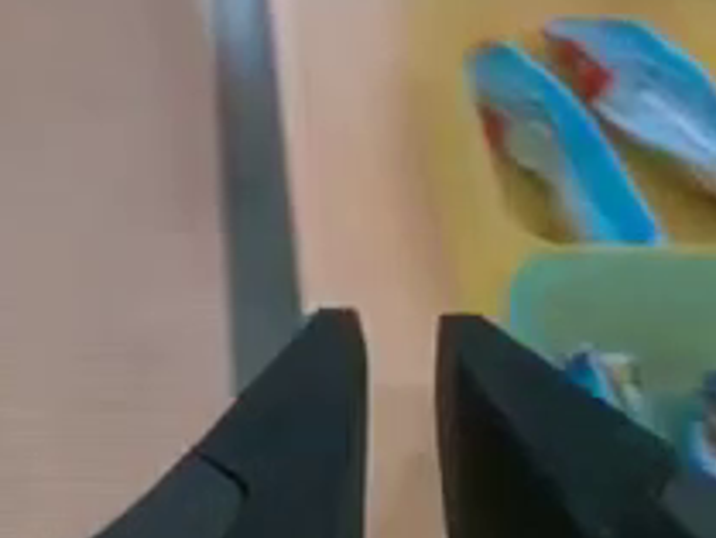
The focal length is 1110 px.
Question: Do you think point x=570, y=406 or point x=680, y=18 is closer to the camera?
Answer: point x=570, y=406

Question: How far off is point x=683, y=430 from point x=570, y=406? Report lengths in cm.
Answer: 33.0 centimeters

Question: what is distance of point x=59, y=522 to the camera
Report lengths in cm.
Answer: 33.2 centimeters

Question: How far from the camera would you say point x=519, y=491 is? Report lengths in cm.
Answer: 7.9 centimeters

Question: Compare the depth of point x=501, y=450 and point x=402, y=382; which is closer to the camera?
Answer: point x=501, y=450

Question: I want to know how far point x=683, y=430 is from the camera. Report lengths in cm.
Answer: 39.5 centimeters

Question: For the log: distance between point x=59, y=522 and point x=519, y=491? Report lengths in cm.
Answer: 27.9 centimeters

